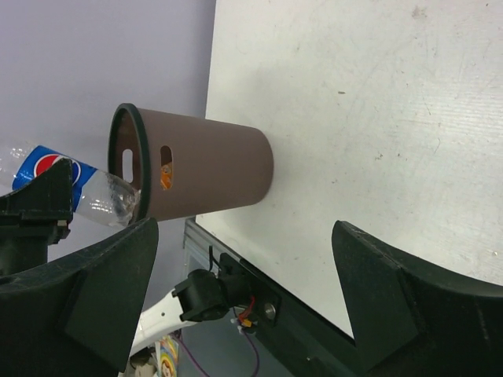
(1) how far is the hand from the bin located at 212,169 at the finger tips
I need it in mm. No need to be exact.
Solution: 338
